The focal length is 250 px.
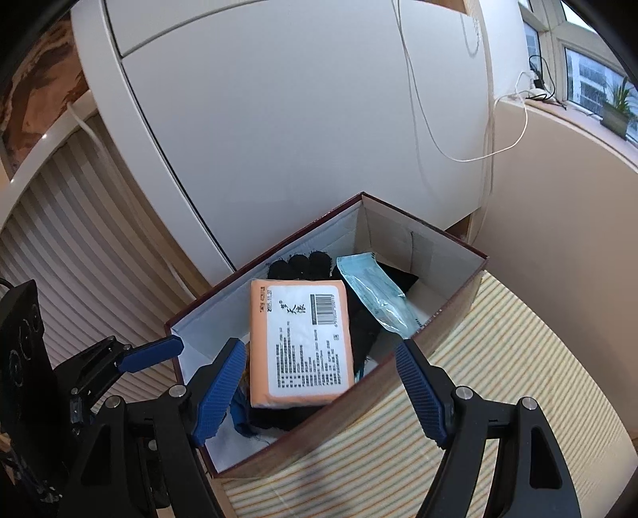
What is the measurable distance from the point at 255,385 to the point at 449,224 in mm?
546

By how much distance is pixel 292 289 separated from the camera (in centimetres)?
21.1

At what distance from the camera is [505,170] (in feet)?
1.32

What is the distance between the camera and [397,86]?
0.881ft

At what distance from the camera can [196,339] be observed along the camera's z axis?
0.917 feet

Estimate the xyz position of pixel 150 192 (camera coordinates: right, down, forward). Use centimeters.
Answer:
(-19.0, -9.2, 21.8)

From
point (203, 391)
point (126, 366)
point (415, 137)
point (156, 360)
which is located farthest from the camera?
point (415, 137)

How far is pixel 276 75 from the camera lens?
0.689ft

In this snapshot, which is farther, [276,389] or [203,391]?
[276,389]

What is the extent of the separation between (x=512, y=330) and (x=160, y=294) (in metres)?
0.62

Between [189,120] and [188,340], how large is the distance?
0.856ft

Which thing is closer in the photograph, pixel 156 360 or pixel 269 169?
pixel 156 360

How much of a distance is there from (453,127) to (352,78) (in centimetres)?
23.6

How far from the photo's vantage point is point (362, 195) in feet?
1.01

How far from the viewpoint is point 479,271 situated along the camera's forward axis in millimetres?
187

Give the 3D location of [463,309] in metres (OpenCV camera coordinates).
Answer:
(0.152, 0.037, 0.225)

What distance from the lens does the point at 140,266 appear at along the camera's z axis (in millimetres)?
392

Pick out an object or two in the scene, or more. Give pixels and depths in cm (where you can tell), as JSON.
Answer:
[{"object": "tissue pack", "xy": [301, 342], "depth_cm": 19.1}, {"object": "white cabinet", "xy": [299, 119], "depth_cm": 25.7}, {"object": "box", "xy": [339, 430], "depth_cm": 20.3}, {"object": "striped cover", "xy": [498, 358], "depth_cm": 20.9}, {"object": "pale blue mask packet", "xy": [379, 295], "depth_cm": 25.0}, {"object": "dangling white cable", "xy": [467, 160]}]
